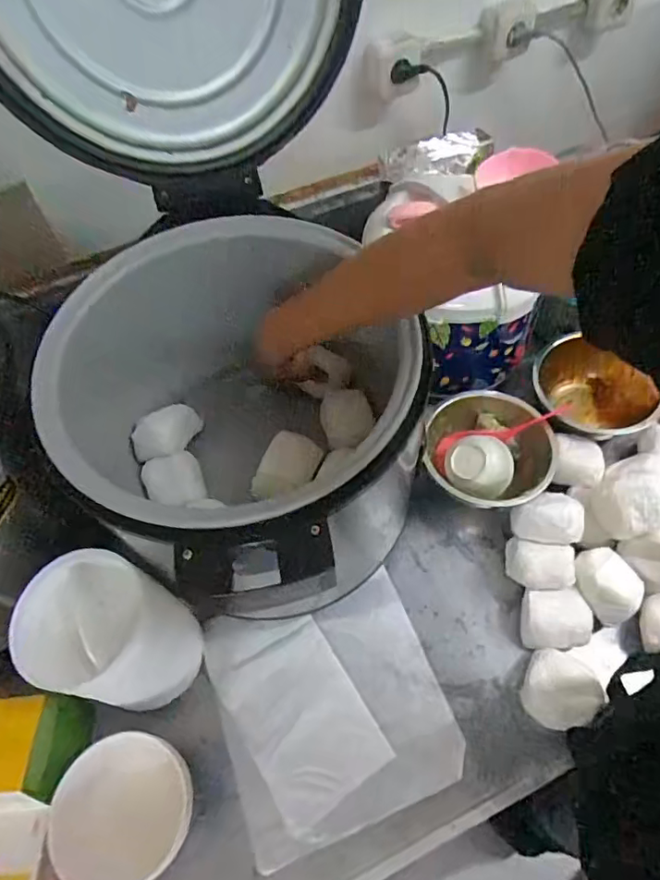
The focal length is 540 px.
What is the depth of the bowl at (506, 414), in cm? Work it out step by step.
Edge pixels: (424, 449), (557, 449)
Actual size ≈ 17.9 cm
Size in pixels = 557 − 424 = 133 px
Depth = focal length × actual size / size in pixels = 540 × 17.9 / 133 = 72.7 cm
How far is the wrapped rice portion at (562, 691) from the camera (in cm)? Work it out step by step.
Edge pixels: (519, 691), (605, 691)
Actual size ≈ 9.6 cm
Size in pixels = 605 − 519 = 86 px
Depth = focal length × actual size / size in pixels = 540 × 9.6 / 86 = 60.3 cm
